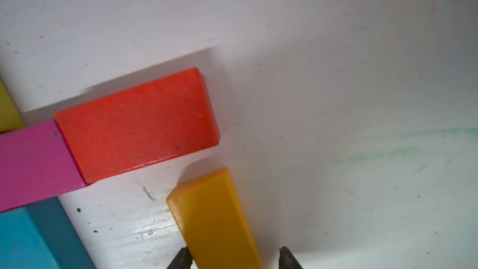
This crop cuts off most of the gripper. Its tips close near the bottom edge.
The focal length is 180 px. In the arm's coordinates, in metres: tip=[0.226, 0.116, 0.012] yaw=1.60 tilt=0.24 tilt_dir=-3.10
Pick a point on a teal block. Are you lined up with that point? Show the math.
Teal block: at (20, 259)
Spot straight below the gripper: (231, 257)
Error right in the picture ≈ -0.100 m
Error up in the picture ≈ 0.008 m
Picture right, in the arm's axes = (cos(yaw), sin(yaw)) = (cos(1.60), sin(1.60)) = (-0.029, 1.000)
Picture up, in the arm's axes = (-sin(yaw), cos(yaw)) = (-1.000, -0.029)
Move = error right × picture right + error up × picture up = -0.100 × (-0.029, 1.000) + 0.008 × (-1.000, -0.029) = (-0.005, -0.100) m
Target = tip + move = (0.226, 0.116) + (-0.005, -0.100) = (0.221, 0.016) m
Length of the move = √((-0.005)² + (-0.100)²) = 0.100 m
Lined up (within 0.02 m)? 0.100 ≥ 0.02, so no
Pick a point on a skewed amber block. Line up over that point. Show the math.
Skewed amber block: at (222, 245)
Spot straight below the gripper: (231, 257)
Error right in the picture ≈ -0.005 m
Error up in the picture ≈ 0.015 m
Picture right, in the arm's axes = (cos(yaw), sin(yaw)) = (cos(1.60), sin(1.60)) = (-0.029, 1.000)
Picture up, in the arm's axes = (-sin(yaw), cos(yaw)) = (-1.000, -0.029)
Move = error right × picture right + error up × picture up = -0.005 × (-0.029, 1.000) + 0.015 × (-1.000, -0.029) = (-0.015, -0.005) m
Target = tip + move = (0.226, 0.116) + (-0.015, -0.005) = (0.211, 0.111) m
Length of the move = √((-0.015)² + (-0.005)²) = 0.016 m
Lined up before the move (within 0.02 m)? 0.016 < 0.02, so yes
